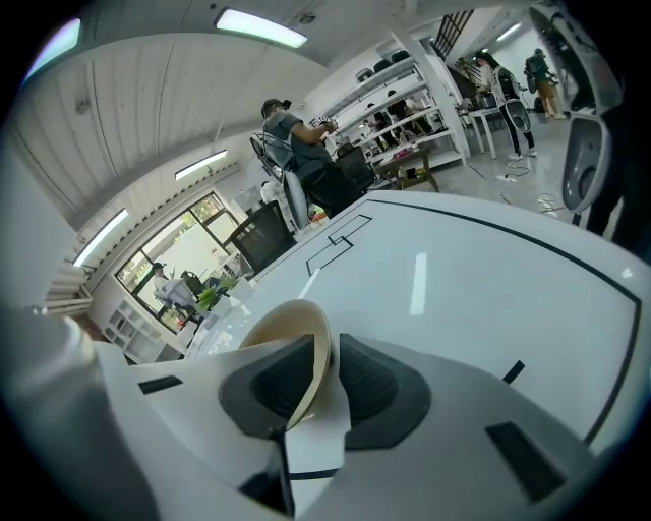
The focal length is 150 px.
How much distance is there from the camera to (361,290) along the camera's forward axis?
0.586 feet

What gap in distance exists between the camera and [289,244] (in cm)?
134.8

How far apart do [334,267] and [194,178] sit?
4666mm

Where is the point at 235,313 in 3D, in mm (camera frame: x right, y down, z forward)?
(-234, 137, 354)

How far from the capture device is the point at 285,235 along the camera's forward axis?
129.5cm

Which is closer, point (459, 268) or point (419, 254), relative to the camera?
point (459, 268)

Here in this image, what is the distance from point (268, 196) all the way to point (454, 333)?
11.355ft

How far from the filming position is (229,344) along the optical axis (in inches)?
10.17

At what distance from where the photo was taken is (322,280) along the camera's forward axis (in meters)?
0.243

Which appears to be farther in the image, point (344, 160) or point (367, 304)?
point (344, 160)

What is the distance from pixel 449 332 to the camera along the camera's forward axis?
9.0 cm

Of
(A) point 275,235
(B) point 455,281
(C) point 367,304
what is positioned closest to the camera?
(B) point 455,281

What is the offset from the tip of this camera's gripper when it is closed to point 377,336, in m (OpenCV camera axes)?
(0.053, 0.014, 0.019)

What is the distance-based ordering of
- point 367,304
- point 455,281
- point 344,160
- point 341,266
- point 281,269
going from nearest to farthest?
point 455,281 < point 367,304 < point 341,266 < point 281,269 < point 344,160

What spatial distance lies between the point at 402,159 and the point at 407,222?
165.2 cm

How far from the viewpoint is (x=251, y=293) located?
38.6 cm

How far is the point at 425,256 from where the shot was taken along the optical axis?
0.155 m

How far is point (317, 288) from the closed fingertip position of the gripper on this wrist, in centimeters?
12.8

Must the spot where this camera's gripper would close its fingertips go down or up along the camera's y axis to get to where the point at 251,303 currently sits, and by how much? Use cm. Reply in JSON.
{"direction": "down", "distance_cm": 4.9}

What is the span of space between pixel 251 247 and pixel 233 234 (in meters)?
0.170

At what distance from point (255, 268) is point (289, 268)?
2.843 feet

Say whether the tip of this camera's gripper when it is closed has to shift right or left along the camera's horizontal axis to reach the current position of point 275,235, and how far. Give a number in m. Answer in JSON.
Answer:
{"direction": "left", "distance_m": 0.405}

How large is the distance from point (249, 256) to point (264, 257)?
0.134 meters

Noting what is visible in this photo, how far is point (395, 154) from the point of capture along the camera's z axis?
1.468 m

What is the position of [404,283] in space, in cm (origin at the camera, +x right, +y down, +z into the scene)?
(8.1, 2.3, 14.9)

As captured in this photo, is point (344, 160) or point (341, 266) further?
point (344, 160)

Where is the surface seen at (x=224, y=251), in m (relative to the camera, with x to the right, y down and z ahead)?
(-2.776, -0.254, 3.759)
